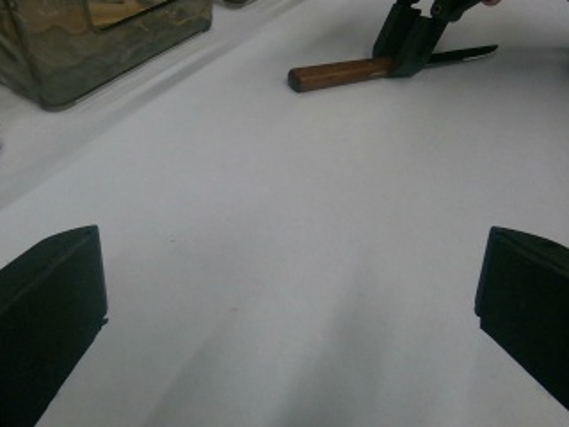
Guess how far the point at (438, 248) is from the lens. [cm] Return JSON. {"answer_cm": 18.2}
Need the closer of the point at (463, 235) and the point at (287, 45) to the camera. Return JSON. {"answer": "point at (463, 235)"}
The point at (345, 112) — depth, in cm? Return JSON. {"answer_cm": 24.3}
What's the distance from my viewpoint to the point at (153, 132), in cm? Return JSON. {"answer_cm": 20.0}
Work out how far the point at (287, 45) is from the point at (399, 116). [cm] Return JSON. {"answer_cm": 10.4}
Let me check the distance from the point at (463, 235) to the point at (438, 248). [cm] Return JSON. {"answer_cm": 1.7}
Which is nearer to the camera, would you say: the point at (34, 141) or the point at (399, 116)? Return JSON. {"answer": "point at (34, 141)"}
